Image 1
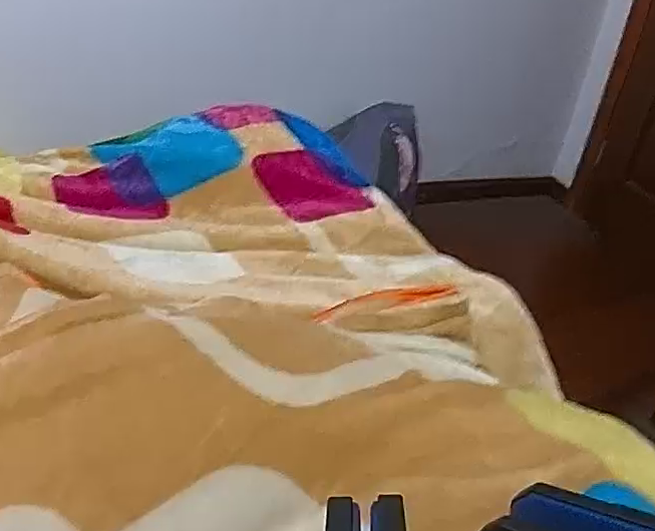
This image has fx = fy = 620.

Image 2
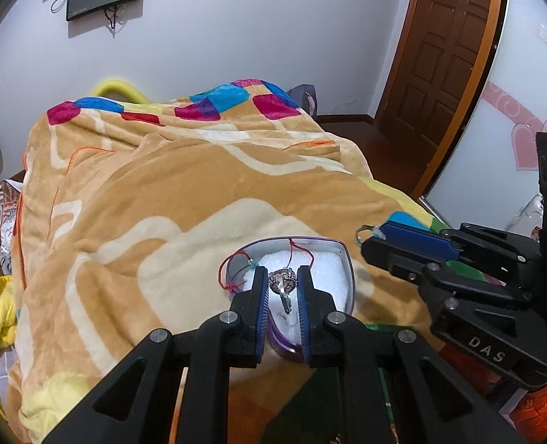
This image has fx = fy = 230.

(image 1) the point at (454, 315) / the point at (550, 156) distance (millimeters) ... 1797
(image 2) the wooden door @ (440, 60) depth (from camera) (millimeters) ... 1017
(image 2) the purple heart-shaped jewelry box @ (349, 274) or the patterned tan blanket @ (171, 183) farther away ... patterned tan blanket
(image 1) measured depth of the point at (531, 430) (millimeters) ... 321
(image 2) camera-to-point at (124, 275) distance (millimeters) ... 169
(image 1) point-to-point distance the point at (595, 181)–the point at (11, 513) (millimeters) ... 2099
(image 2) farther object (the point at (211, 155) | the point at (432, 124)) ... point at (432, 124)
